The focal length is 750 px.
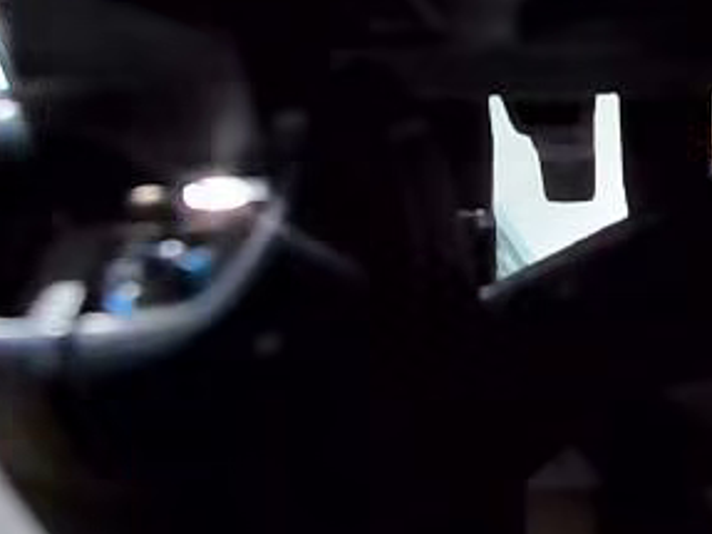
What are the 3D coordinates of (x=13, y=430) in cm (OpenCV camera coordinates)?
(-2.3, 1.1, 6.0)

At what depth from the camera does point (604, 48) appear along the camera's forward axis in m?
0.06

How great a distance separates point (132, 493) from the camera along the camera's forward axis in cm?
5.9

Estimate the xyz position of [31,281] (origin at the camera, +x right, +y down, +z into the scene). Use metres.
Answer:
(-0.023, 0.001, 0.062)

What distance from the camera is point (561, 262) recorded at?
76mm

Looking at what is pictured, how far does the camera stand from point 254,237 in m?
0.06

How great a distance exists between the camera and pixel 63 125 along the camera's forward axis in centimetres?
6.6

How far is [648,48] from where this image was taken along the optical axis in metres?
0.06

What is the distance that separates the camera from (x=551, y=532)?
0.251 feet

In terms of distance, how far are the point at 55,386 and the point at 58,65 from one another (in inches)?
0.99

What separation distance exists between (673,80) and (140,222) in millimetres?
44

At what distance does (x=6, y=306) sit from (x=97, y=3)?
0.076 feet

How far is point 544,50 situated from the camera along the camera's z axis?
0.06 meters

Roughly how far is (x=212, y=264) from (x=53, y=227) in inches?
0.60

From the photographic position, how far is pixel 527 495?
0.07 metres

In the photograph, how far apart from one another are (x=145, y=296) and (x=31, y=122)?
20 mm

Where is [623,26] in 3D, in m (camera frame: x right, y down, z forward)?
(0.021, -0.019, 0.055)

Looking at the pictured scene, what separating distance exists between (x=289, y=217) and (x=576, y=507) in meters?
0.04
